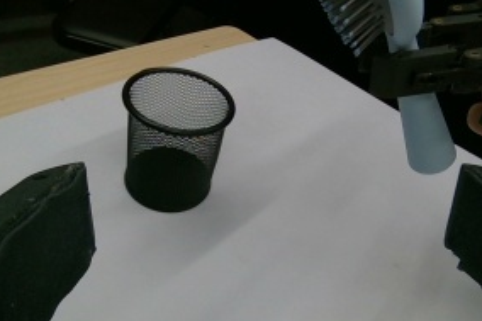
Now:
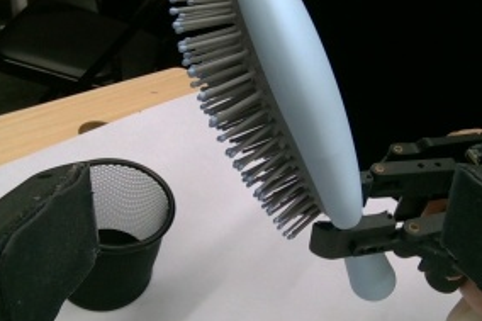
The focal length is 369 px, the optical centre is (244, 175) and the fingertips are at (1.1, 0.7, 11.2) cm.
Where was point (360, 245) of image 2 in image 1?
[420, 73]
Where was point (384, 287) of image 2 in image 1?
[442, 156]
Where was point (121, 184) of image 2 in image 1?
[182, 91]
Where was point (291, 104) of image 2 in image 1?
out of view
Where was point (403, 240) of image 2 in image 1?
[463, 67]
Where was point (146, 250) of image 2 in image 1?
[208, 139]
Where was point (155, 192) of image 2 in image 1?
[214, 94]
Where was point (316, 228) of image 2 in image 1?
[377, 58]
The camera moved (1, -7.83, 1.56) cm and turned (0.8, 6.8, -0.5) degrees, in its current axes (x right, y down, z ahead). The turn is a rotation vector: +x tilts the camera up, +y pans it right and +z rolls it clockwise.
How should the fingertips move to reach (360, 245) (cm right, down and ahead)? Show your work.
Match in image 1: (420, 73)
Lens distortion: small
Without the rotation = (420, 73) rotated by (-0.8, -6.8, 0.5) degrees = (369, 84)
Disparity in y = 84 - 245 = -161 px
Pixels from centre = 84 - 175 = -91 px
Depth = (focal length * move down - pixels from centre * move ahead) / disparity = (369 * (-7.83) - (-91) * 1.56) / (-161) = (-2889.27 - (-141.96)) / (-161) = -2747.31 / (-161) = 17.1 cm
Right of the camera = (x - centre x) * depth / focal length = (360 - 244) * 17.1 / 369 = 5.4 cm
Down from the camera = (y - centre y) * depth / focal length = (245 - 175) * 17.1 / 369 = 3.2 cm
From the fingertips = (right, down, depth) - fingertips = (5.4, 3.2, 17.1) - (1.1, 0.7, 11.2) = (4.3, 2.5, 5.9) cm
If I closed now, would that point be between the fingertips? no
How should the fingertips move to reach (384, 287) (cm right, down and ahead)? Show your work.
Match in image 1: (442, 156)
Lens distortion: small
Without the rotation = (442, 156) rotated by (-0.8, -6.8, 0.5) degrees = (389, 163)
Disparity in y = 163 - 287 = -124 px
Pixels from centre = 163 - 175 = -12 px
Depth = (focal length * move down - pixels from centre * move ahead) / disparity = (369 * (-7.83) - (-12) * 1.56) / (-124) = (-2889.27 - (-18.72)) / (-124) = -2870.55 / (-124) = 23.1 cm
Right of the camera ~ 8.9 cm
Down from the camera ~ 7.1 cm
From the fingertips = (right, down, depth) - fingertips = (8.9, 7.1, 23.1) - (1.1, 0.7, 11.2) = (7.8, 6.4, 11.9) cm
If I closed now, would that point be between the fingertips? no
